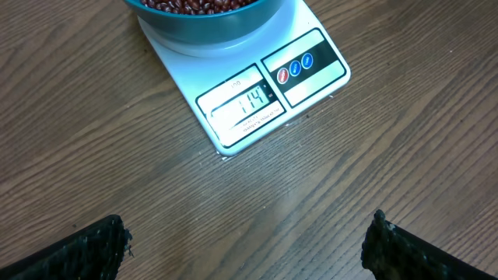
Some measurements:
Prompt: What's the spacing between the jaw tips and the scale at (x=251, y=78)?
A: 69.8 cm
B: 16.8 cm
C: 34.3 cm
D: 8.3 cm
Response: B

